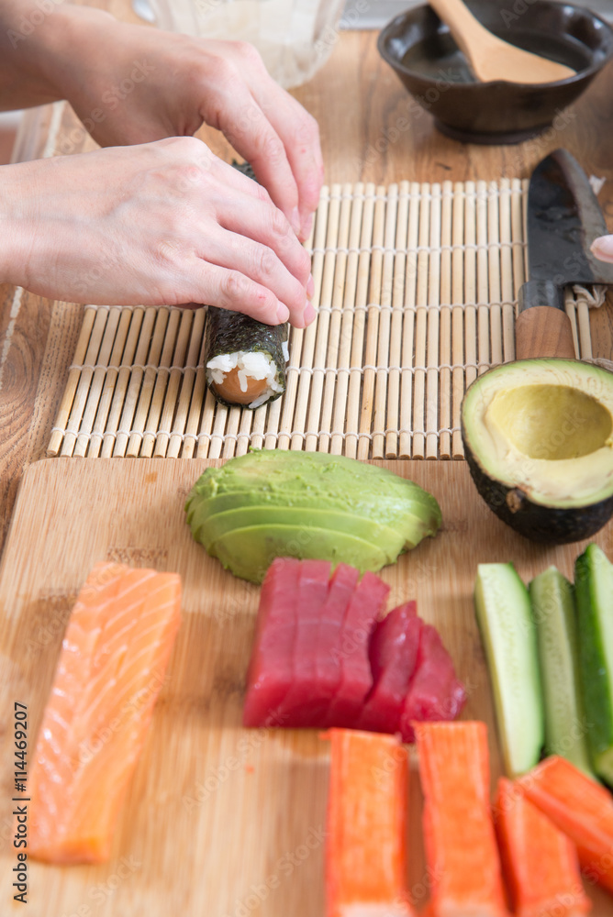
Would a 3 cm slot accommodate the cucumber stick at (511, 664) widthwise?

yes

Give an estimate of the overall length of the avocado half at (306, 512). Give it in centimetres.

10.0

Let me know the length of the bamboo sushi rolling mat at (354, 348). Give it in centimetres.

26.8

